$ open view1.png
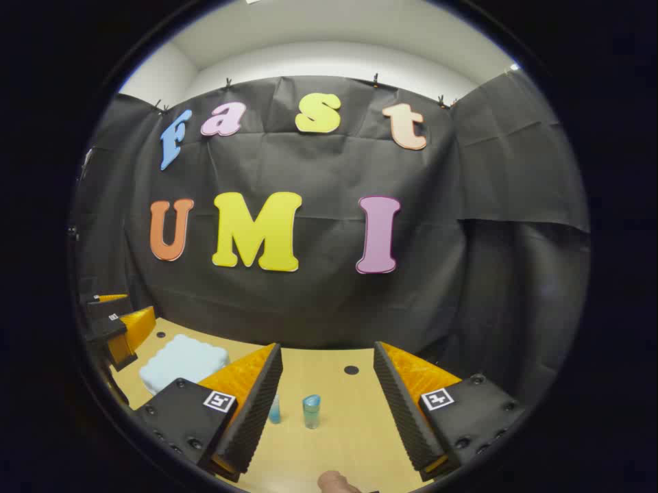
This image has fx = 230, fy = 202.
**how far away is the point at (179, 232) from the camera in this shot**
roughly 797 mm

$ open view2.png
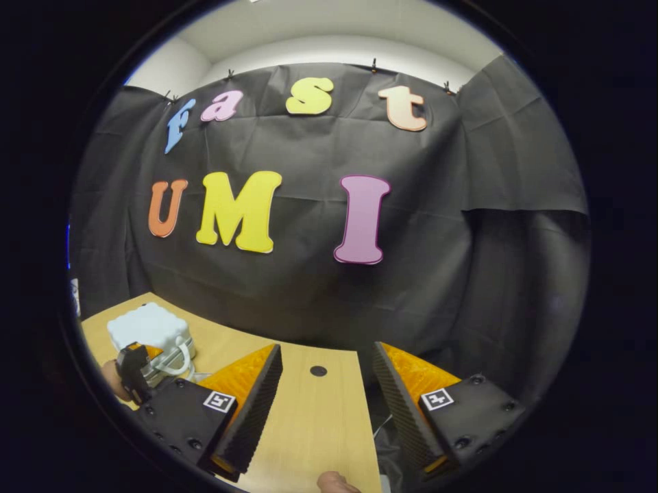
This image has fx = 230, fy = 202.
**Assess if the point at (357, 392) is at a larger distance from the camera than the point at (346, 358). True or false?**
false

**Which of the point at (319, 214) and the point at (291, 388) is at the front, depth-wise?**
the point at (291, 388)

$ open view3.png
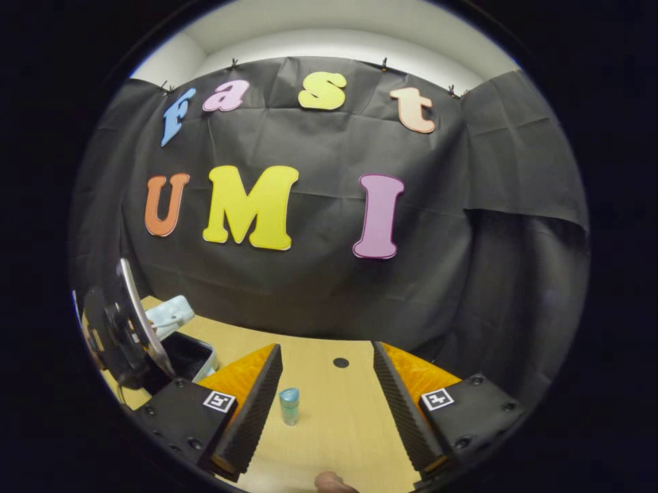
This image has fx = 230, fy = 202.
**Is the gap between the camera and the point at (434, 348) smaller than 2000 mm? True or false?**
true

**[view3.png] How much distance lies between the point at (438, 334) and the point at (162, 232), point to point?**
roughly 1384 mm

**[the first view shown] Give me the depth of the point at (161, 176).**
roughly 779 mm

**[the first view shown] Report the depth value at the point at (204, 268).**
roughly 792 mm

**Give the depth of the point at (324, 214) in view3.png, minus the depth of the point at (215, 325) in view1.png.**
-105 mm

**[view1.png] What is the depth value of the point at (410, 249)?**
roughly 816 mm

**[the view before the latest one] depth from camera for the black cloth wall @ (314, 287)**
roughly 703 mm

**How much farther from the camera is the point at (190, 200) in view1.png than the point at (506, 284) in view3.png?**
196 mm

